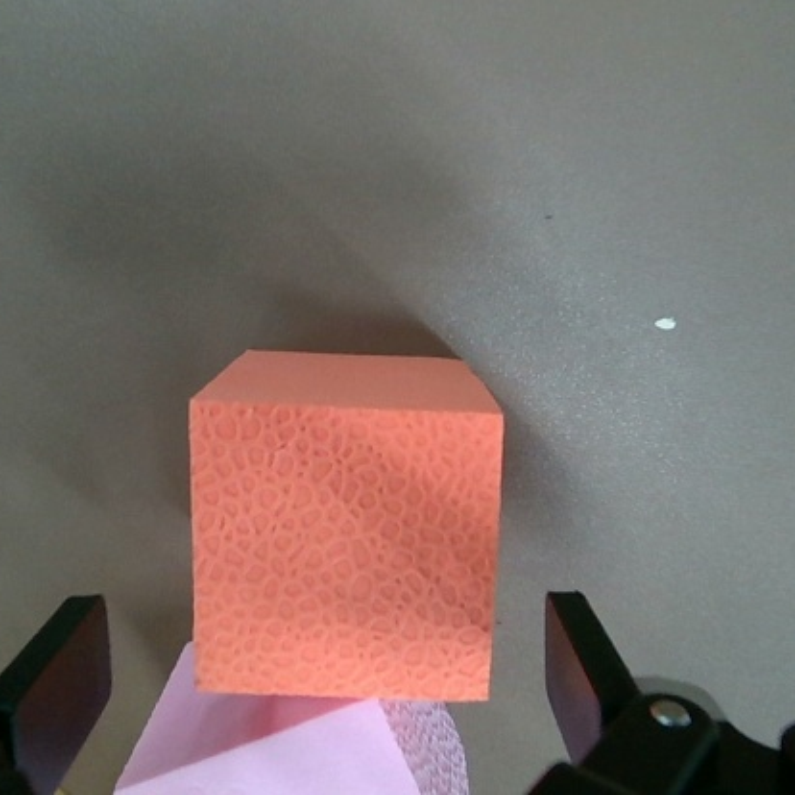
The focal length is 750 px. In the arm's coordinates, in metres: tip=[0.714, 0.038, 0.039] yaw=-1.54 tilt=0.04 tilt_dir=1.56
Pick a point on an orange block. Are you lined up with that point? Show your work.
Orange block: pixel (348, 523)
Where the gripper would land: (326, 607)
Offset right in the image: about 0.008 m
Offset up in the image: about 0.028 m
Image right, in the arm's axes = (cos(yaw), sin(yaw)) = (cos(-1.54), sin(-1.54)) = (0.031, -1.000)
Image up, in the arm's axes = (-sin(yaw), cos(yaw)) = (1.000, 0.031)
Move = offset right * image right + offset up * image up = 0.008 * (0.031, -1.000) + 0.028 * (1.000, 0.031) = (0.028, -0.007) m
New position = tip + move = (0.714, 0.038) + (0.028, -0.007) = (0.742, 0.031) m
Length of the move = sqrt(0.028^2 + (-0.007)^2) = 0.029 m
Lined up (within 0.02 m)? 0.029 >= 0.02, so no
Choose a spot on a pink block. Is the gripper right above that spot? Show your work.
Pink block: pixel (262, 753)
Where the gripper would land: (326, 607)
Offset right in the image: about -0.012 m
Offset up in the image: about -0.023 m
Image right, in the arm's axes = (cos(yaw), sin(yaw)) = (cos(-1.54), sin(-1.54)) = (0.031, -1.000)
Image up, in the arm's axes = (-sin(yaw), cos(yaw)) = (1.000, 0.031)
Move = offset right * image right + offset up * image up = -0.012 * (0.031, -1.000) + (-0.023) * (1.000, 0.031) = (-0.023, 0.011) m
New position = tip + move = (0.714, 0.038) + (-0.023, 0.011) = (0.691, 0.049) m
Length of the move = sqrt((-0.023)^2 + 0.011^2) = 0.025 m
Lined up (within 0.02 m)? 0.025 >= 0.02, so no
